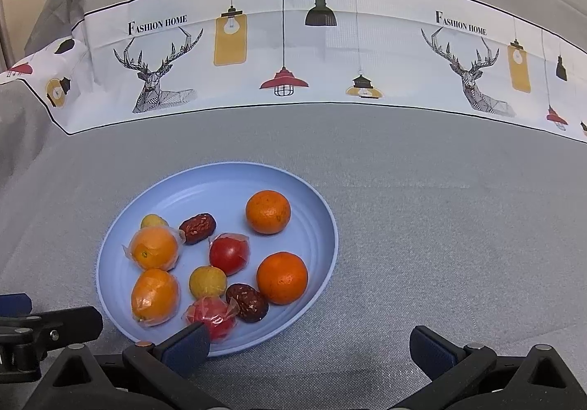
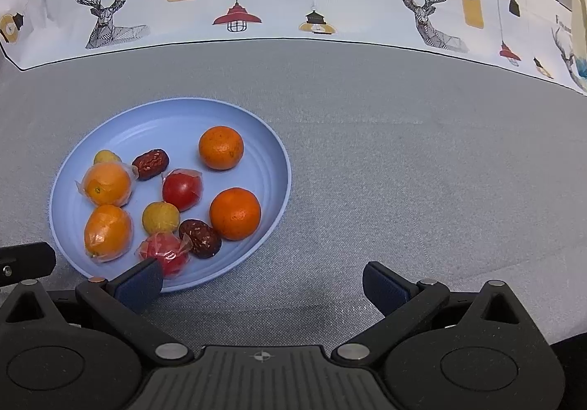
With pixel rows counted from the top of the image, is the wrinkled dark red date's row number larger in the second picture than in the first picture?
no
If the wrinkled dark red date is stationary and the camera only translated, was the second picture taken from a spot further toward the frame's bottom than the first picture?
yes
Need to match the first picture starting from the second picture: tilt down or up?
up
